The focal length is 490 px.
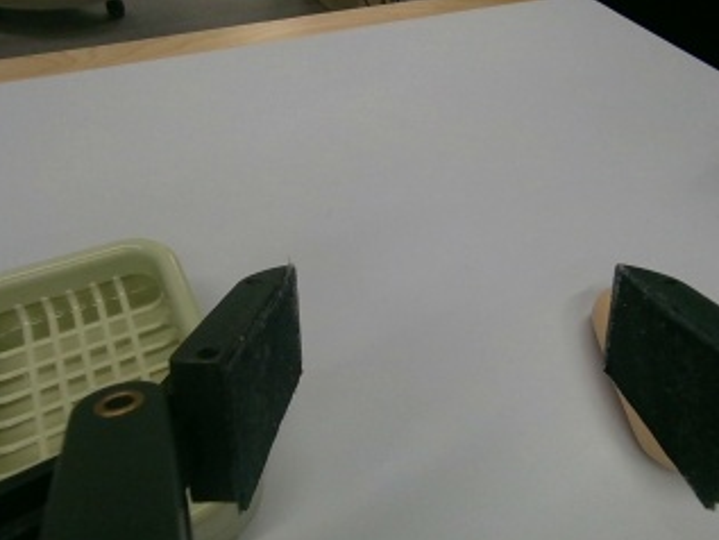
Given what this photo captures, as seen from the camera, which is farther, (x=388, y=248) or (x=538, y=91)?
(x=538, y=91)

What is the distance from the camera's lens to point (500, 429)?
0.659 feet

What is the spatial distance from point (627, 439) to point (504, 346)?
0.064 meters

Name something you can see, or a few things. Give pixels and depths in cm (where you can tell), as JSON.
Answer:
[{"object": "soap", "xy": [604, 327]}, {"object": "dish", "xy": [44, 339], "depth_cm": 20.3}]

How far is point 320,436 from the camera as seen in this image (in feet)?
0.647

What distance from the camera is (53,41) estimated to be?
143.6 centimetres

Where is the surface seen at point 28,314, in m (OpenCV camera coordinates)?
(-0.131, 0.018, 0.207)

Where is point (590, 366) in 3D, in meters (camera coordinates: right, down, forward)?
(0.108, 0.045, 0.221)

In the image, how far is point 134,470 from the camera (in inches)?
2.24

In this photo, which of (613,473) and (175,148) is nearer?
(613,473)

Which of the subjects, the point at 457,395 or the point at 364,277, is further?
the point at 364,277

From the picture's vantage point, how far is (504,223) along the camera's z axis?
11.01 inches

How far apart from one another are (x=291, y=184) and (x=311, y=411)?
14.0 cm

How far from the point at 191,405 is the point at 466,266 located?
20.4 centimetres

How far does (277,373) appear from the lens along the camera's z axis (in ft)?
0.293

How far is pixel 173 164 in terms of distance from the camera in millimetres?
297

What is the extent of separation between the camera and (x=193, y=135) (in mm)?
316

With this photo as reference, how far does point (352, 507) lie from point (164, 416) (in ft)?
0.443
